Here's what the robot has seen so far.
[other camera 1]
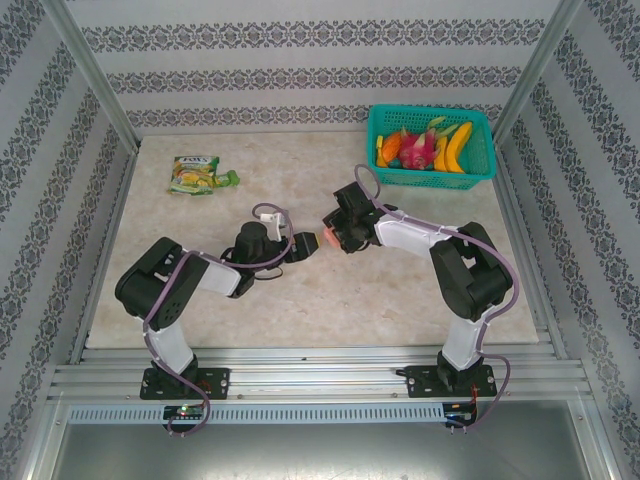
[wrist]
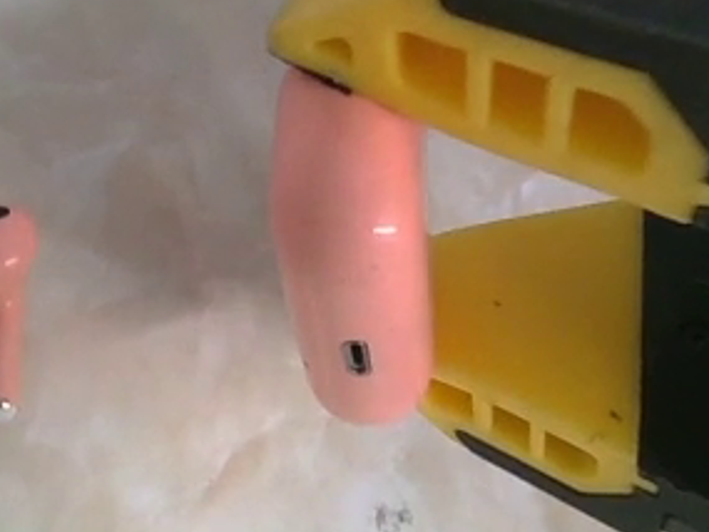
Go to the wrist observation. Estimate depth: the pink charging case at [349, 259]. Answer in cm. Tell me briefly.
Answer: I'd say 12.9 centimetres.
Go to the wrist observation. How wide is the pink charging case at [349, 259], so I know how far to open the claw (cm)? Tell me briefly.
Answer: Approximately 2.1 centimetres.
